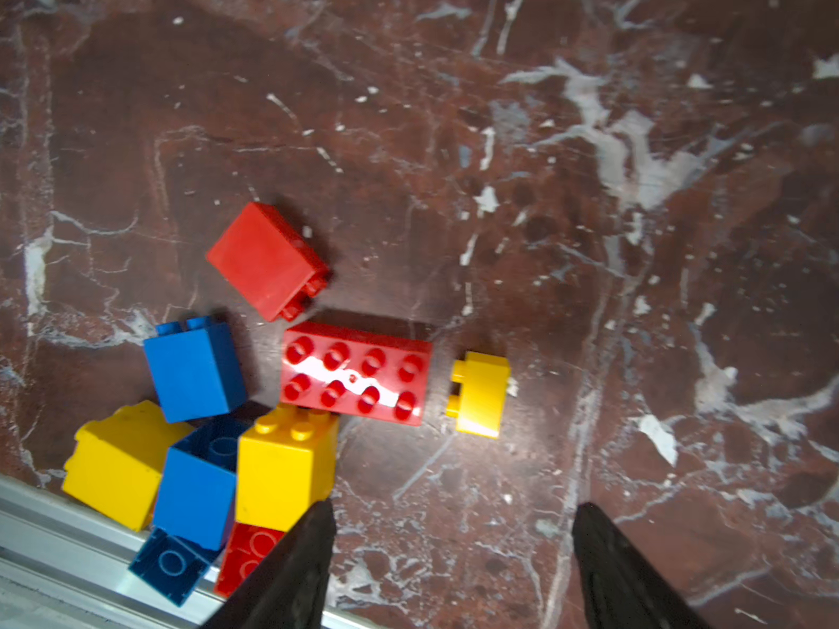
Would the square red brick at (268, 260) sit on the left once the photo is rotated through 180 degrees?
Options: yes | no
no
A person facing the same way as the camera: which side of the small yellow brick at (479, 394) is the square red brick at (268, 260) on for them, right or left?
Options: right | left
left
